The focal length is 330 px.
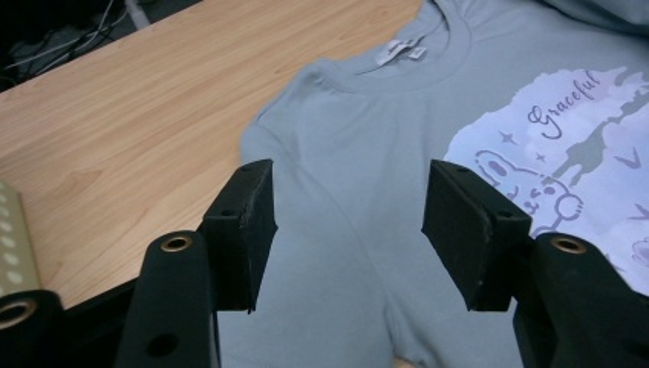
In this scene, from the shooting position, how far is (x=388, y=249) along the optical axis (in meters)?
0.20

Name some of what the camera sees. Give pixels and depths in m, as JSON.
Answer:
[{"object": "cloth", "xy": [368, 115], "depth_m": 0.267}]

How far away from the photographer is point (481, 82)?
27.3 cm

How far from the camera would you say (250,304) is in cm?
8.3

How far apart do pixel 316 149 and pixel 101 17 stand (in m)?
2.08

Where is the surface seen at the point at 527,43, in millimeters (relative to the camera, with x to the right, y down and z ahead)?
(180, -125, 293)

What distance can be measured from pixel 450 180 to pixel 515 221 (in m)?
0.02

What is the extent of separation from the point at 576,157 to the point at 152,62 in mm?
389

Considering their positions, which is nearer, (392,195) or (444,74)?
(392,195)

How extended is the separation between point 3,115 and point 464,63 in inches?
17.22

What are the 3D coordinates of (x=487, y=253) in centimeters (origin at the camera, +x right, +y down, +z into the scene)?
(3.7, 1.6, 7.6)

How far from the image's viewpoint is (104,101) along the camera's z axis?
1.045 feet

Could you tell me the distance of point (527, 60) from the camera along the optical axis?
0.923ft

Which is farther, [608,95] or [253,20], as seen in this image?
[253,20]

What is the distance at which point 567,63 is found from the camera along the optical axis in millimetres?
275

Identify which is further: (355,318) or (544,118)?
(544,118)

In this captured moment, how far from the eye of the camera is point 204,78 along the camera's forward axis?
320mm

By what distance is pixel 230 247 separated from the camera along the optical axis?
0.08 metres
